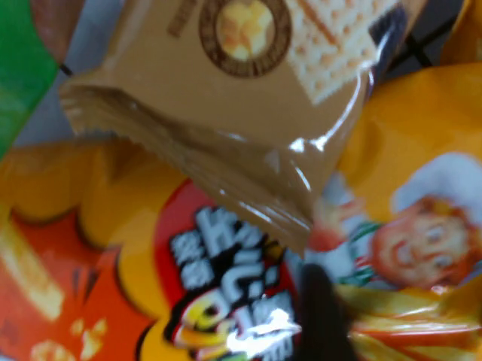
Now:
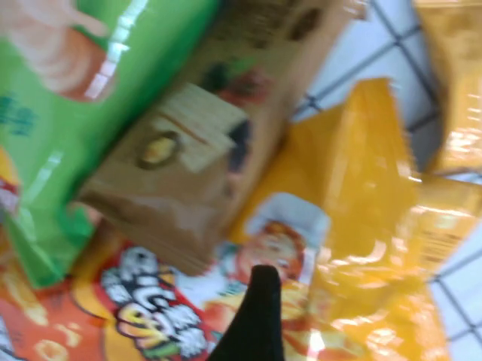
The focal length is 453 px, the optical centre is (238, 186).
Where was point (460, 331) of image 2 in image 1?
out of view
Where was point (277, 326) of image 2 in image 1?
on the gripper
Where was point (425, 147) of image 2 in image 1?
out of view
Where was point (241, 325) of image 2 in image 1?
on the gripper
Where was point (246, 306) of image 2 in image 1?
on the gripper
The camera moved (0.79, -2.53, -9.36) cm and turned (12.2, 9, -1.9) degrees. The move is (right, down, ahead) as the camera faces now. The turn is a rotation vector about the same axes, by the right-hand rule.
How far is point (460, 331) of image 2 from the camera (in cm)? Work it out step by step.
Same point in image 1: out of view, so can't triangulate
Depth ≈ 26.7 cm
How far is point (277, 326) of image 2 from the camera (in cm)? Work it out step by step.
Same point in image 1: it moves with the camera, so can't triangulate
Depth ≈ 8.3 cm
